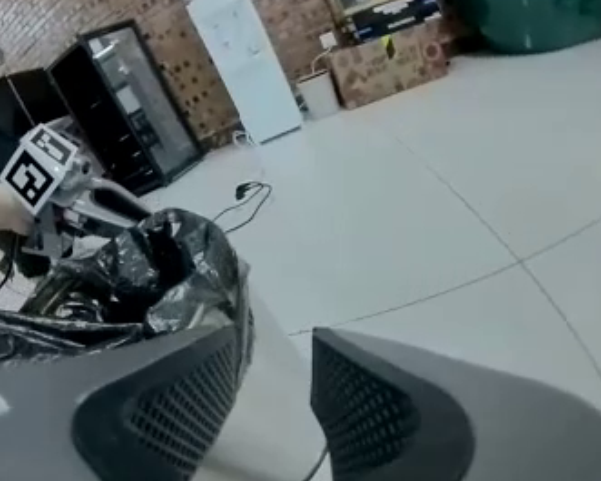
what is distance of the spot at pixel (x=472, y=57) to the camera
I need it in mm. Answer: 1327 millimetres
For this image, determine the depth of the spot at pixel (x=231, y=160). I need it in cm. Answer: 145.0 centimetres
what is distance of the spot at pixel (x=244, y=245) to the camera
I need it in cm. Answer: 75.4 centimetres
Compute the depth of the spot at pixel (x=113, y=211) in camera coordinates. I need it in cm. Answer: 34.5 centimetres
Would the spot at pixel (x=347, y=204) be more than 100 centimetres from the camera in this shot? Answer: no
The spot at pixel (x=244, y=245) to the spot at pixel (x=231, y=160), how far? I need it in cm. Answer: 86.6 centimetres
